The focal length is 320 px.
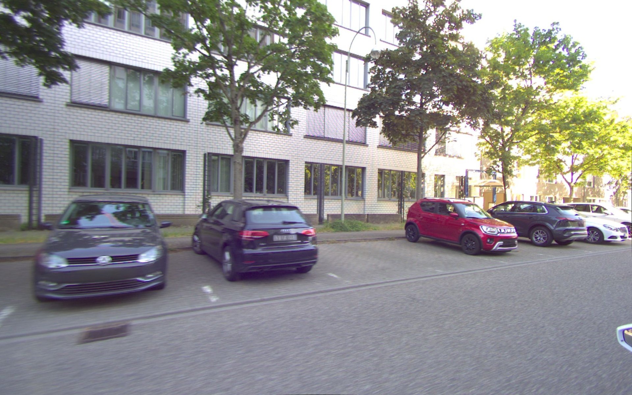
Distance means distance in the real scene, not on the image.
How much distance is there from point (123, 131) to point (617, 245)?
2066 centimetres

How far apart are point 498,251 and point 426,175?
15277mm

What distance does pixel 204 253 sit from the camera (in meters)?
8.09

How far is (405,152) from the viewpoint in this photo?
77.2ft

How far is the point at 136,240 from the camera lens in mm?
4828

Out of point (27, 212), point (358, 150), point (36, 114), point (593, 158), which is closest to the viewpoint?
point (27, 212)

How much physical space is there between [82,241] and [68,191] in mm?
11942

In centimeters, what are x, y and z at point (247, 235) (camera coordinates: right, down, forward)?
(-124, 59, 562)

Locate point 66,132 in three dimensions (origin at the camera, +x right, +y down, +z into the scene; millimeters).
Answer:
(-10600, -2732, 13653)

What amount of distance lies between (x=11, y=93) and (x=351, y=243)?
47.9 feet

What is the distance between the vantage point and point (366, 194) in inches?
856

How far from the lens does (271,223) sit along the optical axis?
5785mm

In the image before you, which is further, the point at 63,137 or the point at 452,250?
the point at 63,137

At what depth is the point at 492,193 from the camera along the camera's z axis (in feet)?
86.4

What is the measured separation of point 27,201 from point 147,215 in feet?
24.6

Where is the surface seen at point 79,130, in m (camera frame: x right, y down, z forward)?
(-10.20, -2.87, 13.86)

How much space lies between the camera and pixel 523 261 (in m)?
8.50

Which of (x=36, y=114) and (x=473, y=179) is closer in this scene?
(x=36, y=114)

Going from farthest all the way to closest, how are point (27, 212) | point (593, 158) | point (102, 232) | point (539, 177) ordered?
point (539, 177) → point (593, 158) → point (27, 212) → point (102, 232)

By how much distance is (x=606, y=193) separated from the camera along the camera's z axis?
117 ft

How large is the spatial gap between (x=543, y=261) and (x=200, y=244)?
8.90 m

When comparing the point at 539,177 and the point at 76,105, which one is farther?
the point at 539,177

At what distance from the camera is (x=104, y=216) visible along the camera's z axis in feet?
22.6
